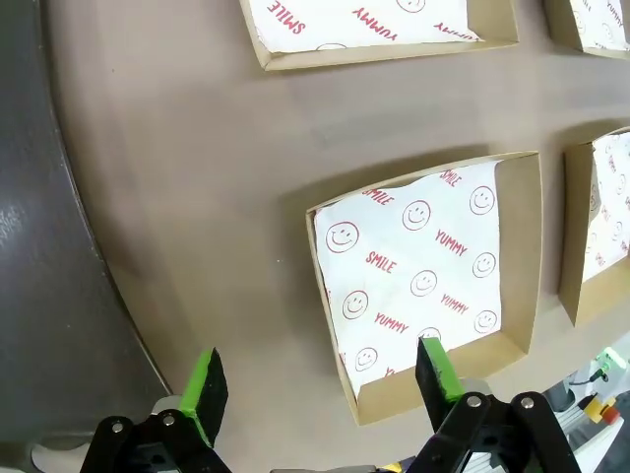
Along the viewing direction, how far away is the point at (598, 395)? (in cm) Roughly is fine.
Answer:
Roughly 56 cm.
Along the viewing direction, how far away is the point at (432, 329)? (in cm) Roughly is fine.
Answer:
Roughly 22 cm from the viewpoint.
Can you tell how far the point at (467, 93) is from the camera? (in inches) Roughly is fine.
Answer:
7 in or so.
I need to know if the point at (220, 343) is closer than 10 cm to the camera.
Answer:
no
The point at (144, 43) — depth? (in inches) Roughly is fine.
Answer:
I'd say 5 in.
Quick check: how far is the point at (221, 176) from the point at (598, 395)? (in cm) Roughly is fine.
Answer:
About 88 cm.
